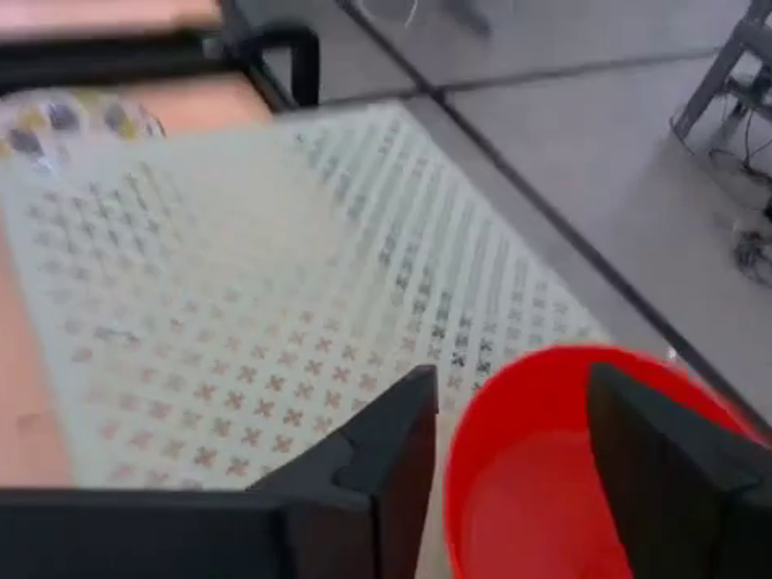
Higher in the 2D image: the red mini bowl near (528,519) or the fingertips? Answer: the fingertips
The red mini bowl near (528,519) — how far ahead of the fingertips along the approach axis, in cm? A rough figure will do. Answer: 6
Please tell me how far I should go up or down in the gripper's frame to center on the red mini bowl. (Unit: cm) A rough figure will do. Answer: down by 9
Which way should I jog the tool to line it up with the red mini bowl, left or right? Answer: right
